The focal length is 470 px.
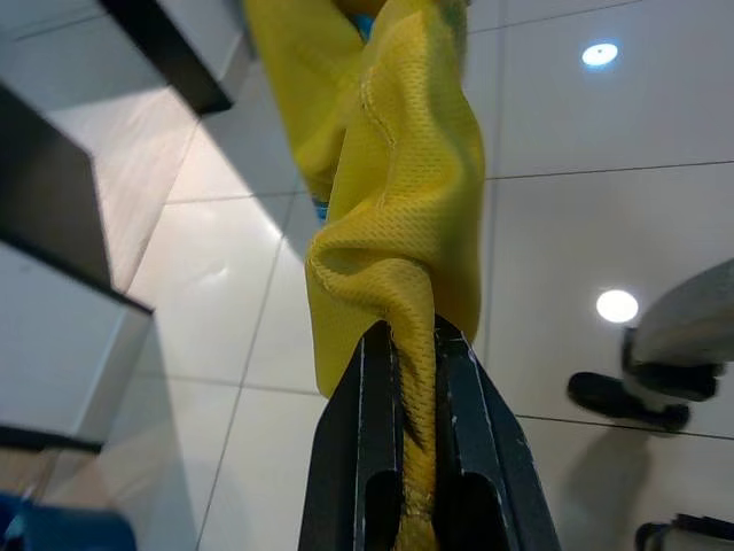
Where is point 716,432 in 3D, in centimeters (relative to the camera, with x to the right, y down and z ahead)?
(57.0, 26.6, 76.8)

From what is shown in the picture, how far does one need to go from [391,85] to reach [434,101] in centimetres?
1.3

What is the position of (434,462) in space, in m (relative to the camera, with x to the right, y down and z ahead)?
(0.010, 0.030, 0.073)

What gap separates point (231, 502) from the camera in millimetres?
961

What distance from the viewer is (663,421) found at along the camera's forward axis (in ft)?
2.58

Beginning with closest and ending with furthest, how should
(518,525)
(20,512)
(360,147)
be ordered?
(518,525)
(360,147)
(20,512)

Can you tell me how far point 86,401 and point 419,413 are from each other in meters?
1.23

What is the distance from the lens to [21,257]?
3.108ft

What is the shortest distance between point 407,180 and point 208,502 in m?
1.07

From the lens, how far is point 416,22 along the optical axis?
109 millimetres

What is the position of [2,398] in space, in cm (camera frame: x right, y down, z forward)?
(-73.3, 25.3, 92.0)

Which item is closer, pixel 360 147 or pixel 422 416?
pixel 422 416

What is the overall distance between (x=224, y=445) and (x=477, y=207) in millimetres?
1047

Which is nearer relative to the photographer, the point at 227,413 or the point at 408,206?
the point at 408,206

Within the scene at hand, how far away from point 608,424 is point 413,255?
89.8cm

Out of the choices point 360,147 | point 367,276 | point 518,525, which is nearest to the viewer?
point 518,525

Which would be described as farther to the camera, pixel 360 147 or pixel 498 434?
pixel 360 147

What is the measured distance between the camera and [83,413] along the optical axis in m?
1.06

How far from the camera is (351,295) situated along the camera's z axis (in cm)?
9.4

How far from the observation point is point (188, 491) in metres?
1.00

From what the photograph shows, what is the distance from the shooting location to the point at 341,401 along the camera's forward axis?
7.5cm

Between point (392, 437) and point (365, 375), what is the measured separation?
12mm

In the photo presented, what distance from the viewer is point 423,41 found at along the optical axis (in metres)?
0.11
